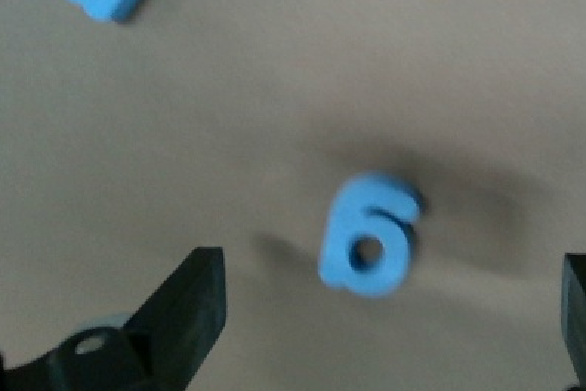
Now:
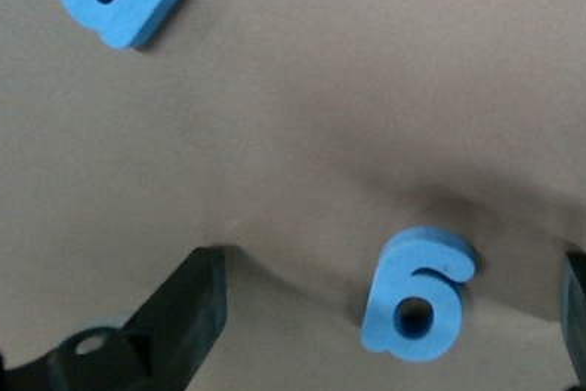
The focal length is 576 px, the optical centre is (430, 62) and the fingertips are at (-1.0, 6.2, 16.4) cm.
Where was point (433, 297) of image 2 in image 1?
[383, 236]
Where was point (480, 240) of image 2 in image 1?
[424, 185]
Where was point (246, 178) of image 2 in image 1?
[217, 135]
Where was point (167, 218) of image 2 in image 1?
[148, 173]
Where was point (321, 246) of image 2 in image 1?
[284, 196]
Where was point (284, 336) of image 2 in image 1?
[250, 276]
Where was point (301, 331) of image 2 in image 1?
[266, 271]
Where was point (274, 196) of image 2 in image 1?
[241, 150]
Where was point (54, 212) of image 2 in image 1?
[47, 171]
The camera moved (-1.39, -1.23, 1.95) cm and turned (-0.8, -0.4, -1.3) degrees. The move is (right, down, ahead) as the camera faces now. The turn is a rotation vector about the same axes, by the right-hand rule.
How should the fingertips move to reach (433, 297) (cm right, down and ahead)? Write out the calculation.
Same point in image 1: (383, 236)
Lens distortion: small
Without the rotation = (383, 236) rotated by (0.8, 0.4, 1.3) degrees = (383, 226)
Disparity in y = 226 - 297 = -71 px
Pixels from centre = 226 - 62 = 164 px
Depth = (focal length · move down - pixels from centre · move ahead) / disparity = (576 · (-1.23) - 164 · 1.95) / (-71) = (-708.48 - 319.8) / (-71) = -1028.28 / (-71) = 14.5 cm
Right of the camera = (x - centre x) · depth / focal length = (433 - 430) · 14.5 / 576 = 0.1 cm
Down from the camera = (y - centre y) · depth / focal length = (297 - 62) · 14.5 / 576 = 5.9 cm
From the fingertips = (right, down, depth) - fingertips = (0.1, 5.9, 14.5) - (-1.0, 6.2, 16.4) = (1.1, -0.3, -1.9) cm
Between the fingers? yes
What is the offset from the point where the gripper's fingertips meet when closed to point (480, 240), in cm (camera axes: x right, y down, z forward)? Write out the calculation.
Same point in image 1: (424, 185)
Lens distortion: small
Without the rotation = (424, 185) rotated by (0.8, 0.4, 1.3) degrees = (425, 176)
Disparity in y = 176 - 240 = -64 px
Pixels from centre = 176 - 62 = 114 px
Depth = (focal length · move down - pixels from centre · move ahead) / disparity = (576 · (-1.23) - 114 · 1.95) / (-64) = (-708.48 - 222.3) / (-64) = -930.78 / (-64) = 14.5 cm
Right of the camera = (x - centre x) · depth / focal length = (480 - 430) · 14.5 / 576 = 1.3 cm
Down from the camera = (y - centre y) · depth / focal length = (240 - 62) · 14.5 / 576 = 4.5 cm
From the fingertips = (right, down, depth) - fingertips = (1.3, 4.5, 14.5) - (-1.0, 6.2, 16.4) = (2.3, -1.7, -1.9) cm
Between the fingers? no
